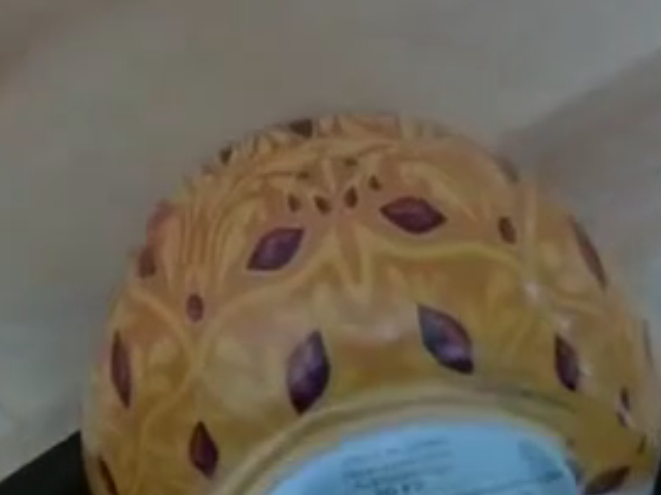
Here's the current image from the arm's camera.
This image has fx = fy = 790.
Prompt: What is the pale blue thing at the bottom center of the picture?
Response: It looks like a label with small printed text on it.

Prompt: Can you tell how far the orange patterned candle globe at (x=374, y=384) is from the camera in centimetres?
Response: Looks like 6.6 cm.

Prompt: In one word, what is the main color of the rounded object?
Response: Orange

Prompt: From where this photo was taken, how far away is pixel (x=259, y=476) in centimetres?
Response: About 6.8 cm.

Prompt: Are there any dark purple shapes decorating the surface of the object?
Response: Yes, dark purple leaf-like shapes are scattered over it.

